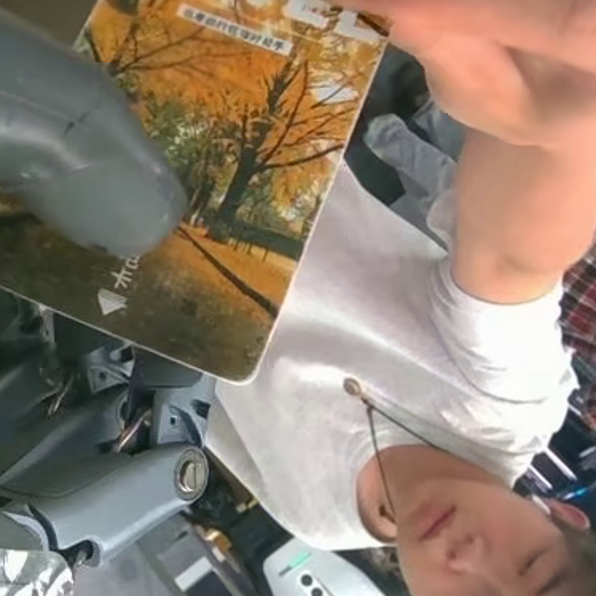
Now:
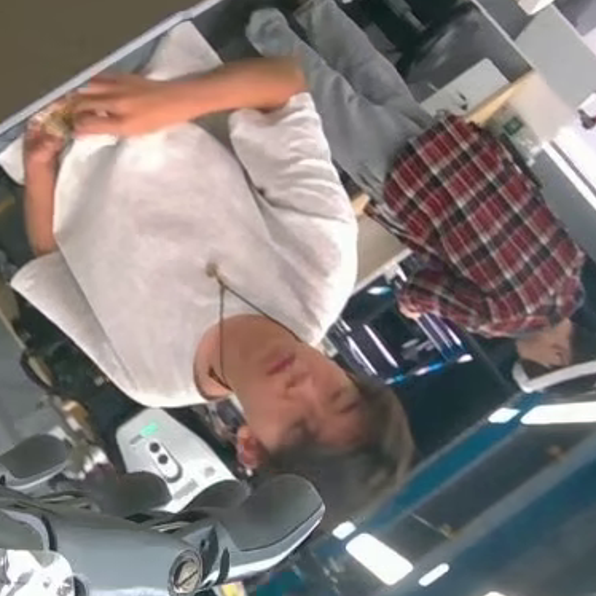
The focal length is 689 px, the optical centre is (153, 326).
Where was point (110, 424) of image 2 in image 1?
[256, 555]
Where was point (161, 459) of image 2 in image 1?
[315, 593]
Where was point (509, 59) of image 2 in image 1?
out of view
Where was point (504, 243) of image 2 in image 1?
out of view
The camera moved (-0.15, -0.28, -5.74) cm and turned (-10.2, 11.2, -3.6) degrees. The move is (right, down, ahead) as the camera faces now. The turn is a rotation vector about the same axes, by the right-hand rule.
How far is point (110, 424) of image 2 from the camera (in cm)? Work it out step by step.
In image 1: (256, 555)
Lens distortion: small
With the camera's turn undone = (256, 555) rotated by (10.2, -11.2, 3.6) degrees = (109, 425)
Parallax in x = 109 − 110 = -1 px, too small to triangulate
Depth by eye ≈ 202.3 cm
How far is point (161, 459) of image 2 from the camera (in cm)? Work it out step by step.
In image 1: (315, 593)
Lens distortion: small
With the camera's turn undone = (315, 593) rotated by (10.2, -11.2, 3.6) degrees = (161, 460)
Parallax in y = 460 − 459 = 1 px, too small to triangulate
Depth by eye ≈ 194.7 cm
